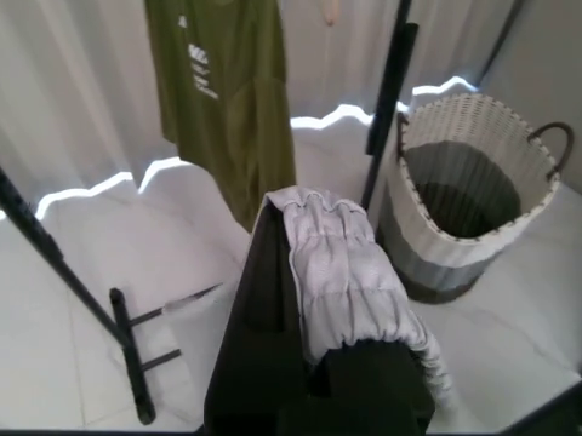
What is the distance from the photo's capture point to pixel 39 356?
1.027m

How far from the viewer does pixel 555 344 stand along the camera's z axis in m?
1.127

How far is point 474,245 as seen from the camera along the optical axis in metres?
0.797

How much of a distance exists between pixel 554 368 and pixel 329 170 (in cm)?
91.6

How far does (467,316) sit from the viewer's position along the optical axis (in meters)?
1.159

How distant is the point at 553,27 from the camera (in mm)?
1419

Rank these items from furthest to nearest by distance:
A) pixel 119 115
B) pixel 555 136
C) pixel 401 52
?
1. pixel 555 136
2. pixel 119 115
3. pixel 401 52

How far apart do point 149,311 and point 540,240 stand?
1.257 meters

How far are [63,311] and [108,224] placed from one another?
13.15 inches

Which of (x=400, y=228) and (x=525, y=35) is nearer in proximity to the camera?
(x=400, y=228)

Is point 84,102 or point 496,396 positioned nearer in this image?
point 496,396

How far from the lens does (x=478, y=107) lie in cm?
111.2

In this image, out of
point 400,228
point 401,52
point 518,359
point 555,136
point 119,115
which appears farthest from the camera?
point 555,136

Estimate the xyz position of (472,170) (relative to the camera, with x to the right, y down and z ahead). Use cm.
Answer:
(53.0, -14.2, 120.3)

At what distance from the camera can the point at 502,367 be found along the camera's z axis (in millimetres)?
1079

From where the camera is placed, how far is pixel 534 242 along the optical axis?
1332 millimetres

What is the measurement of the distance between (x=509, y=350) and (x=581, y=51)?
1016 mm

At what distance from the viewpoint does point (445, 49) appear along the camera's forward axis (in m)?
1.693

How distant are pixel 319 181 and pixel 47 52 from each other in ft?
3.149

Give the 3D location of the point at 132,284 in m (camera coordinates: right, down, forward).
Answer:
(-0.493, 0.205, 1.186)

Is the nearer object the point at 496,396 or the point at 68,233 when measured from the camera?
the point at 496,396

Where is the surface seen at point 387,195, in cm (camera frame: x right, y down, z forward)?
(24.0, -5.7, 102.0)

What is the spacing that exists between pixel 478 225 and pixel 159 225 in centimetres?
102.1
